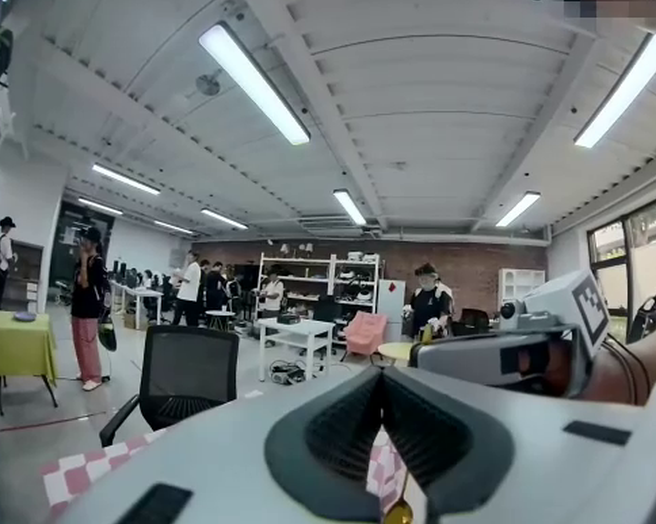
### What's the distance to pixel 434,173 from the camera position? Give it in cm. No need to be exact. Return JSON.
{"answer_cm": 242}

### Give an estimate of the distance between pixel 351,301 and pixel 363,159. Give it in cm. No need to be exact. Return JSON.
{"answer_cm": 269}

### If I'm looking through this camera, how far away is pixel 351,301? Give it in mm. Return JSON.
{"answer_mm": 4097}

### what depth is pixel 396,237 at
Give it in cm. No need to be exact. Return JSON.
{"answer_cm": 425}

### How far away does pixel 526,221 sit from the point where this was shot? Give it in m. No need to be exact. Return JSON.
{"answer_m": 2.89}

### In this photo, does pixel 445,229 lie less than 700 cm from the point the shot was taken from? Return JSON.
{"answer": true}

